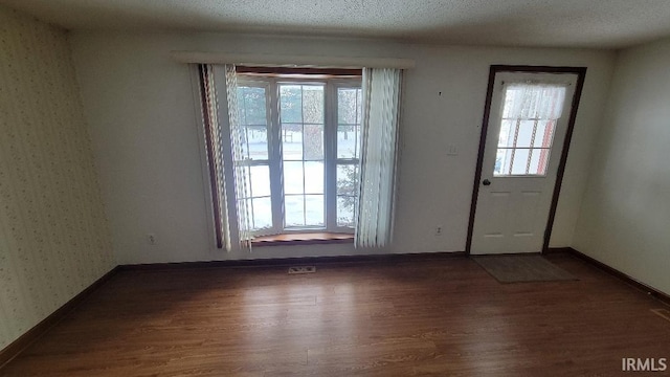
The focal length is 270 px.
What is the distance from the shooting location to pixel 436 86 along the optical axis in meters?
2.64

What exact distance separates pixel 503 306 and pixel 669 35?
8.56 feet

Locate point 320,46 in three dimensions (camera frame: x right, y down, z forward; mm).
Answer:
(-127, -1271, 2422)

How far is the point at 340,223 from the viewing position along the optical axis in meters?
3.06

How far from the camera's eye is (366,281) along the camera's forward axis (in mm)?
2619

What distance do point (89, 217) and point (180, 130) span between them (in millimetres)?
1078

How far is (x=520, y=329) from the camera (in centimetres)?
199

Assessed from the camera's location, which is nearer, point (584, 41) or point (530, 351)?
point (530, 351)

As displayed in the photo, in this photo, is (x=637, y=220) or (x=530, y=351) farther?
(x=637, y=220)

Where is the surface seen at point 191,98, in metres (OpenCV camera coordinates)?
(-1.29, -0.80, 2.42)

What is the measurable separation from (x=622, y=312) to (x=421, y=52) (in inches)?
109

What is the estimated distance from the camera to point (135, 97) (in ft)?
7.77

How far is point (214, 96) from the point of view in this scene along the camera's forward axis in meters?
2.39

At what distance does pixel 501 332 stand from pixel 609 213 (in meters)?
1.96

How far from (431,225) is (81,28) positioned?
143 inches

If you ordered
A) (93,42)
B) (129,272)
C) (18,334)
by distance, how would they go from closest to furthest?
(18,334)
(93,42)
(129,272)

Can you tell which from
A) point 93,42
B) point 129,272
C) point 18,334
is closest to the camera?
point 18,334

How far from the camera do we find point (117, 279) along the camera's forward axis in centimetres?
259

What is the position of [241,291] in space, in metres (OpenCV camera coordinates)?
(-0.85, 0.93, 2.45)

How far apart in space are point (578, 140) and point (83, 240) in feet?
16.0

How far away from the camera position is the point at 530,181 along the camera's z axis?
2969 millimetres

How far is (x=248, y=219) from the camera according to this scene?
273 centimetres

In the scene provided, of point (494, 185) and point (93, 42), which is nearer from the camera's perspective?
point (93, 42)
